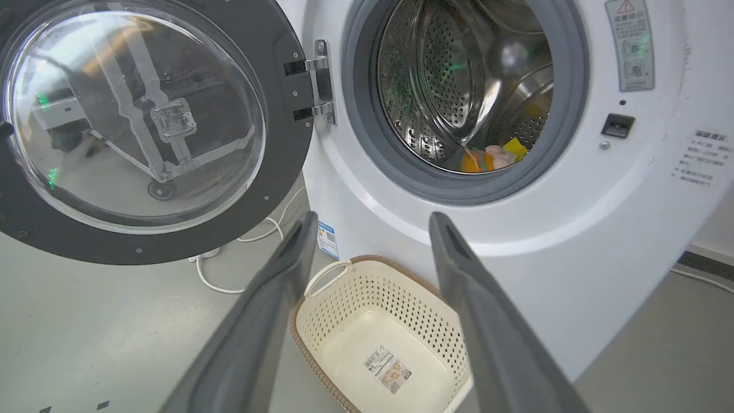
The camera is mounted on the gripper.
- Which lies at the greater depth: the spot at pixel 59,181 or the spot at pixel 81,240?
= spot at pixel 81,240
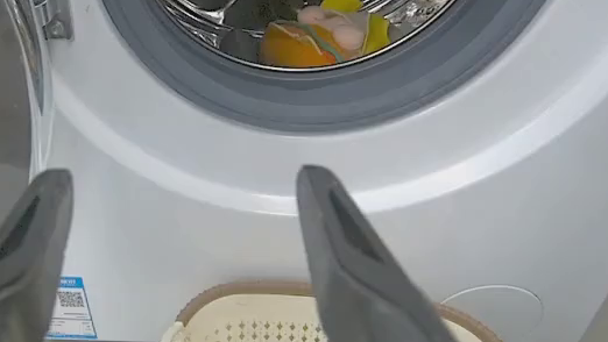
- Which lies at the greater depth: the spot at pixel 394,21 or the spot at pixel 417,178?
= spot at pixel 394,21
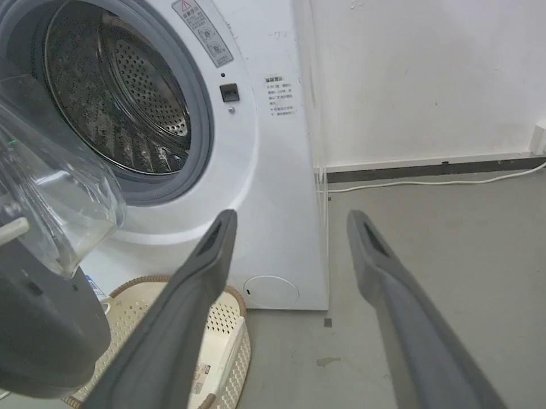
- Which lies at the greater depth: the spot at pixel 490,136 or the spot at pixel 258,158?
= spot at pixel 490,136
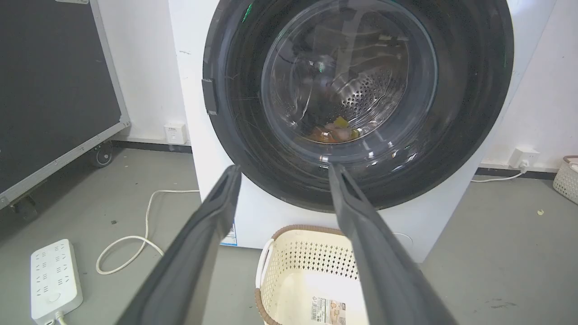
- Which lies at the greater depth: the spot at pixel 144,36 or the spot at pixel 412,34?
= spot at pixel 144,36
